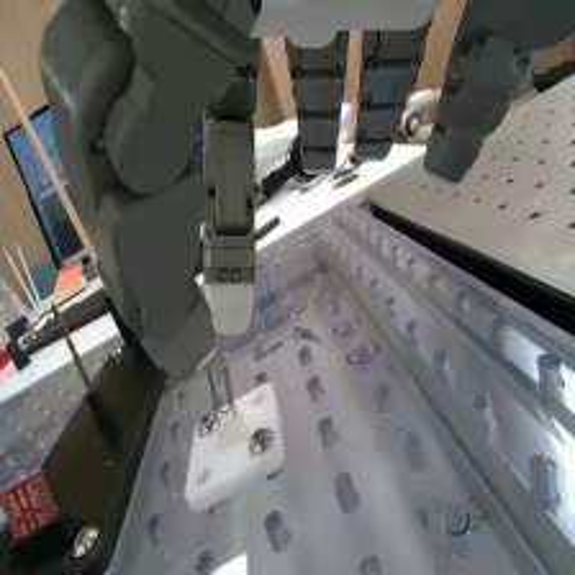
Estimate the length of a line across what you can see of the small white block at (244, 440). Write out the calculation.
Physical span ≈ 4.0 cm
Edges: (186, 474), (279, 420)
Span in pixels = √((279 - 186)² + (474 - 420)²) = 108 px
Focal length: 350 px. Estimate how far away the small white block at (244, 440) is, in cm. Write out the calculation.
Distance = focal length × physical span / span in pixels = 350 × 4.0 / 108 = 13.0 cm
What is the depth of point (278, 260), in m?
0.317
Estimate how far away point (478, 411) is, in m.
0.113
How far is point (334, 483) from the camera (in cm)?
11.6
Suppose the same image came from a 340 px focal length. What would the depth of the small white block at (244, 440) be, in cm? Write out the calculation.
Distance = focal length × physical span / span in pixels = 340 × 4.0 / 108 = 12.6 cm
